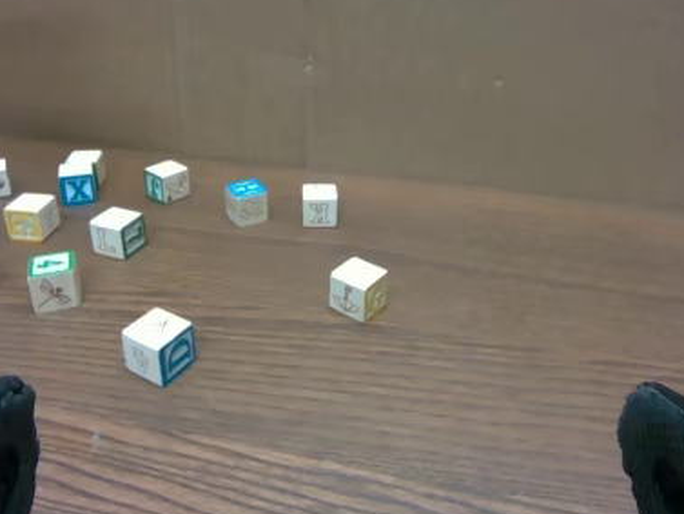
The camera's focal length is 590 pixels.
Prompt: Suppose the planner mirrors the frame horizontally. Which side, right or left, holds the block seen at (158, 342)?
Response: right

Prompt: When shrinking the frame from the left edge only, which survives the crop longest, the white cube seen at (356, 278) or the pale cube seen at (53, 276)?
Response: the white cube

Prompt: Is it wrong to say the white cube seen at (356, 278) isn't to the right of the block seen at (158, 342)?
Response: yes

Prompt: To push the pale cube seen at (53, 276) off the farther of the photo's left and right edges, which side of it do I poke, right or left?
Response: left

